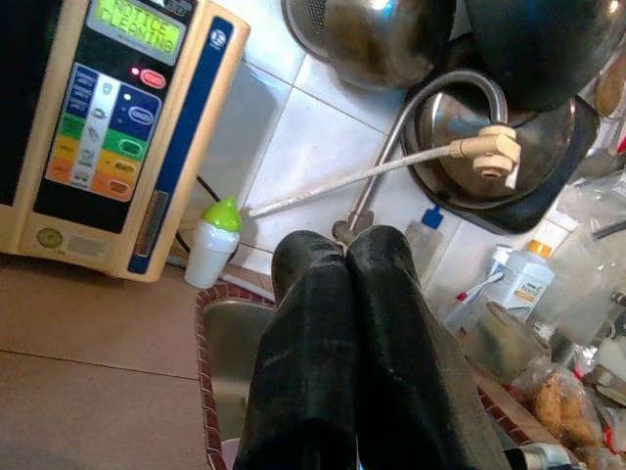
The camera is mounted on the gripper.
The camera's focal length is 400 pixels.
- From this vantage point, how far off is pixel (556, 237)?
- 79.4 cm
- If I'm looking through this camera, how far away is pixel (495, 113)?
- 46.6 cm
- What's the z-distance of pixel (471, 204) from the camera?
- 64.7 cm
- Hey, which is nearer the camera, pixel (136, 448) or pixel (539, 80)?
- pixel (136, 448)
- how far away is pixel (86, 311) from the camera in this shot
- 34.8 cm
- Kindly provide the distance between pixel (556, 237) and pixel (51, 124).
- 85.5 cm
